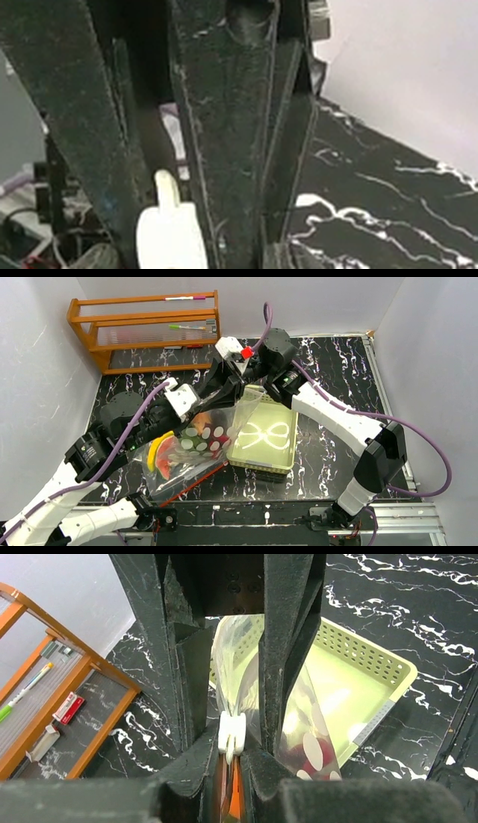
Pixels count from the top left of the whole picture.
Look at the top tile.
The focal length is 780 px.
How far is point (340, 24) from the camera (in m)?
0.73
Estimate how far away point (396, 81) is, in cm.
73.6
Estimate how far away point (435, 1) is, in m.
0.66
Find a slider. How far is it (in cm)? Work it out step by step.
Pixel: (170, 247)
Edges: (136, 239), (200, 230)
Size in pixels = sqrt((200 - 136)^2 + (239 - 230)^2) = 65 px
Physical size: about 1.2 cm
Distance = focal length * physical size / size in pixels = 780 * 1.2 / 65 = 14.4 cm
